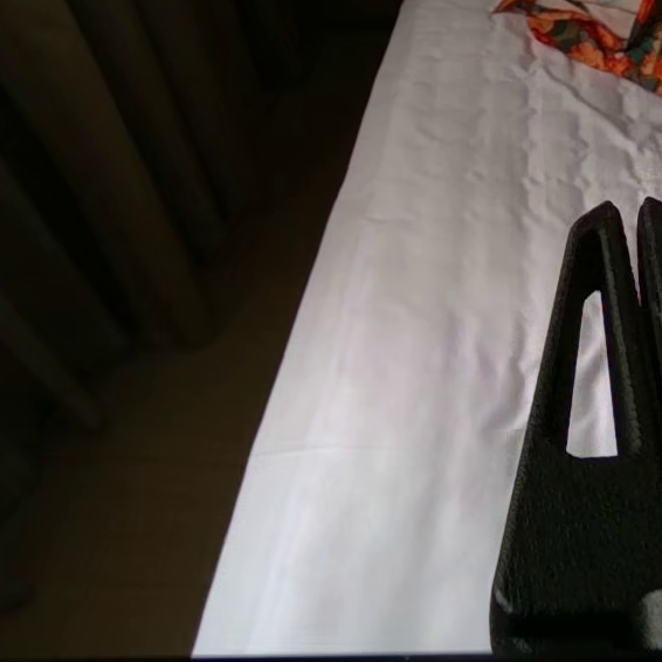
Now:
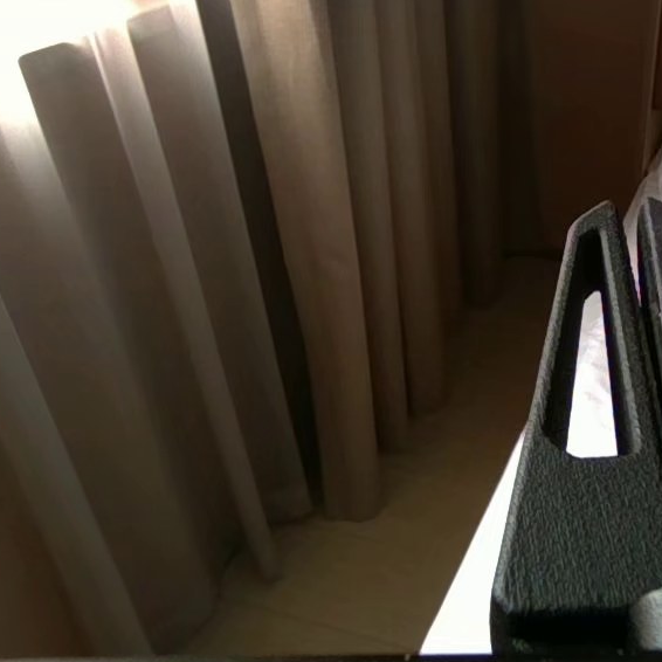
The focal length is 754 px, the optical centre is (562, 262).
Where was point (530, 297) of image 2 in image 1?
[345, 73]
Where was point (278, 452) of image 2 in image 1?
[55, 289]
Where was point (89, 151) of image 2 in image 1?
out of view
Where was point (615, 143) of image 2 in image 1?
out of view
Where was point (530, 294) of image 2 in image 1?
[344, 70]
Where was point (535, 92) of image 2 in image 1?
out of view
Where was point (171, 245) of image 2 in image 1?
out of view
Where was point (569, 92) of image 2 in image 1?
out of view
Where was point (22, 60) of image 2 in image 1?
out of view
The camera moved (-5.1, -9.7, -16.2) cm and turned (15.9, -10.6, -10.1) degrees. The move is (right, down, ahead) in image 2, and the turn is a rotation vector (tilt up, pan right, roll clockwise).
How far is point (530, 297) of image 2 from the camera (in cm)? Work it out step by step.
In image 1: (345, 73)
Lens distortion: small
With the camera's turn undone = (345, 73) rotated by (-15.9, 10.6, 10.1) degrees = (511, 267)
Parallax in y = 267 - 297 = -30 px
Pixels from centre = 267 - 262 = 5 px
Depth = (focal length × move down - pixels from centre × move ahead) / parallax = (754 × (-9.7) - 5 × (-16.2)) / (-30) = (-7313.8 - (-81)) / (-30) = -7232.8 / (-30) = 241.1 cm
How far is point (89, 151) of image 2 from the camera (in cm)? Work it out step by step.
In image 1: out of view, so can't triangulate
Depth ≈ 79.3 cm
